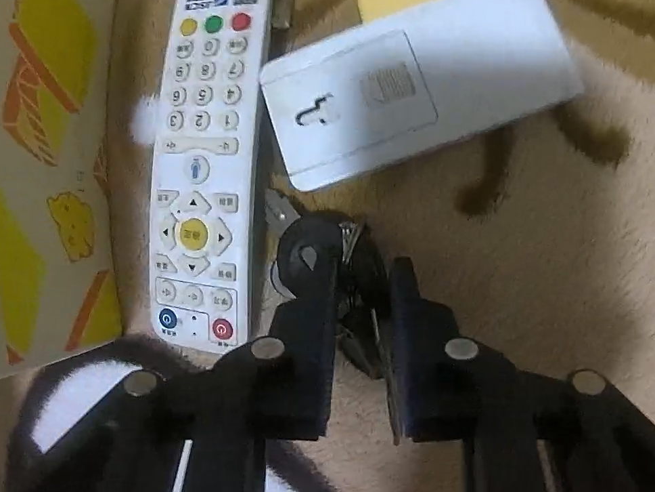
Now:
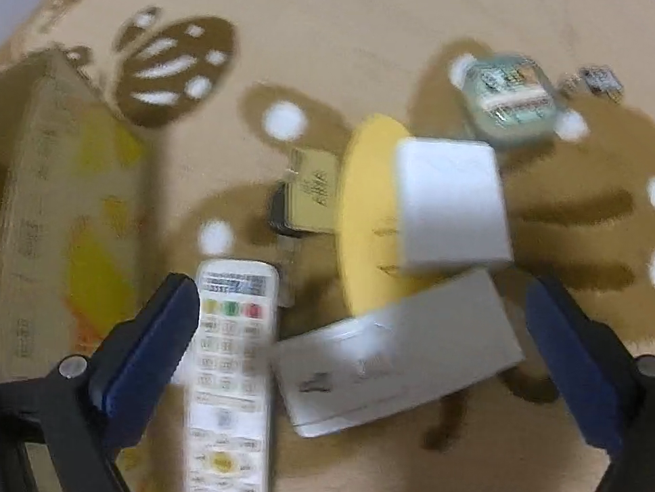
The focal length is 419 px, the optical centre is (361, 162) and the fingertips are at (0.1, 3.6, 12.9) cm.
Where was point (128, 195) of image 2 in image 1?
out of view
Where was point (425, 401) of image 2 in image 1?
[465, 135]
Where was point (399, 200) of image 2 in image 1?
out of view
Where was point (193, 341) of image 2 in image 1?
[165, 74]
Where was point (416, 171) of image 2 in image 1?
out of view
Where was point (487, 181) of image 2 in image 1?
out of view
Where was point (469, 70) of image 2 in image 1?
out of view
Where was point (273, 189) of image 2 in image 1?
out of view
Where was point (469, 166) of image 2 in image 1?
out of view
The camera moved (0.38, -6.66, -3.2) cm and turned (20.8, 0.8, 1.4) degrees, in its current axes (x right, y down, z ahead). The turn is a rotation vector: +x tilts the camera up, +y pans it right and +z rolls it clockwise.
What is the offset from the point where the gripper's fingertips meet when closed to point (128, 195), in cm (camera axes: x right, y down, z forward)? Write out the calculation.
Match in image 1: out of view, so can't triangulate
Estimated depth: about 22.7 cm
Right of the camera: about -14.2 cm
Down from the camera: about 2.0 cm
From the fingertips = (right, down, depth) - fingertips = (-14.2, 2.0, 22.7) - (0.1, 3.6, 12.9) = (-14.3, -1.6, 9.8) cm
If I closed now, would that point be between the fingertips? no
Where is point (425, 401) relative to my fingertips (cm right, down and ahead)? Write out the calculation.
Match in image 1: (465, 135)
Lens distortion: too large to triangulate
Estimated depth: about 16.1 cm
Right of the camera: about 2.8 cm
Down from the camera: about 10.5 cm
From the fingertips = (right, down, depth) - fingertips = (2.8, 10.5, 16.1) - (0.1, 3.6, 12.9) = (2.7, 6.9, 3.2) cm
If I closed now, would that point be between the fingertips? no
